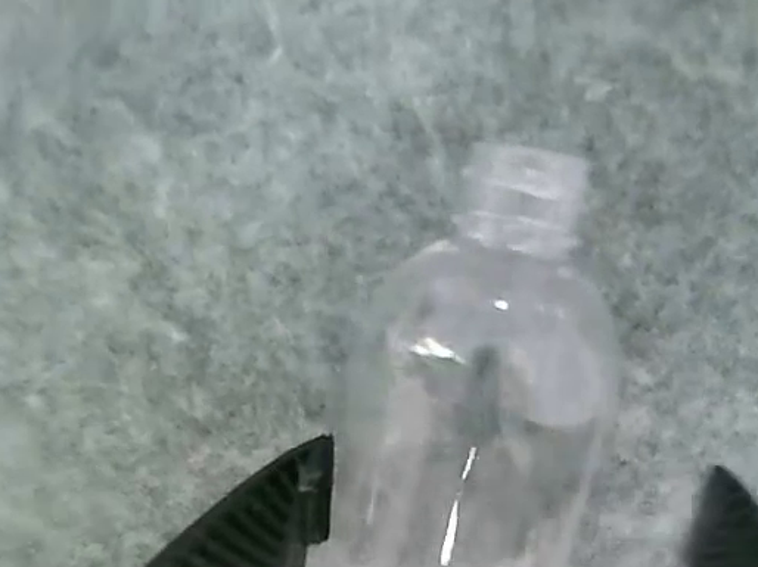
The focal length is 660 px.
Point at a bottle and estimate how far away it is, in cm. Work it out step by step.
Pixel: (477, 420)
Opposite edges: (342, 415), (606, 452)
Apparent span = √((606 − 342)² + (452 − 415)²) = 267 px
True span ≈ 5.5 cm
Distance = focal length × true span ÷ apparent span = 660 × 5.5 ÷ 267 = 13.6 cm
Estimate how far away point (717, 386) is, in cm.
13.5
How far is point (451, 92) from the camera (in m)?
0.116
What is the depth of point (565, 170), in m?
0.121
